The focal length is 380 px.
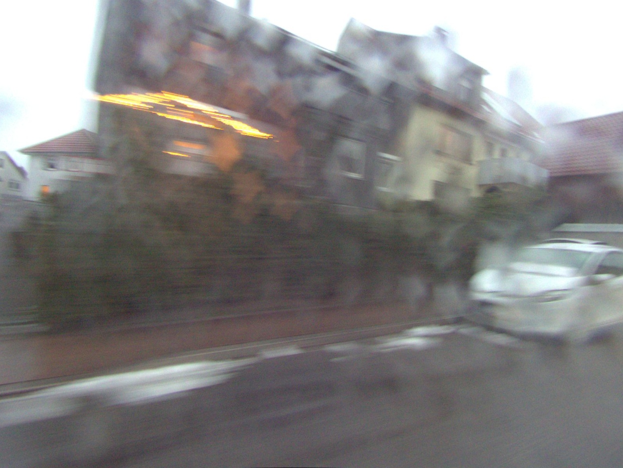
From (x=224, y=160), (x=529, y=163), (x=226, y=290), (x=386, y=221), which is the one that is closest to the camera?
(x=226, y=290)

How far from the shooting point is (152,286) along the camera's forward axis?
17.9ft

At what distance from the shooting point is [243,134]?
268 inches

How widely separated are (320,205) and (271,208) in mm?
1084

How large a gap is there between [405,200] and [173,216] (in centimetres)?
1083

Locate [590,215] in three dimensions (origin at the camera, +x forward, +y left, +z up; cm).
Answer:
(1915, -1352, 86)

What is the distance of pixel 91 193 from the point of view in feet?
17.8

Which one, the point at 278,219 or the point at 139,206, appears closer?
the point at 139,206

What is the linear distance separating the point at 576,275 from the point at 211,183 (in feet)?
19.3

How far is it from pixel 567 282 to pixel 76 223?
6.91m

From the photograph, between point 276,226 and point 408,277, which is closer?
point 276,226

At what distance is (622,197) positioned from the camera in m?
18.0

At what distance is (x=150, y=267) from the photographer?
544cm

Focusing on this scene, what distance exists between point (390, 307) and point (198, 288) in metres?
3.87

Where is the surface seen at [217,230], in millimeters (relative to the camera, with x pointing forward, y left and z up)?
(6099, 1522, 54)

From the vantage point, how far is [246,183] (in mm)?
6478

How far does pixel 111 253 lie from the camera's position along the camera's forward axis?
5139 millimetres

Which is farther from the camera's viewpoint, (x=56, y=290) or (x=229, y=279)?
(x=229, y=279)

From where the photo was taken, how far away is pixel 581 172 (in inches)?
766

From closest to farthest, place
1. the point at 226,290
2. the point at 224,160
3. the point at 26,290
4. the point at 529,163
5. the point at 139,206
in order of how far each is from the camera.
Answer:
the point at 26,290
the point at 139,206
the point at 226,290
the point at 224,160
the point at 529,163

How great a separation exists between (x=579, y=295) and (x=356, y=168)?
7.84 m

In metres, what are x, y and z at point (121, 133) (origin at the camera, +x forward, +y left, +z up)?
(5.66, 2.86, 1.45)

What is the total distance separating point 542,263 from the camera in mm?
6408
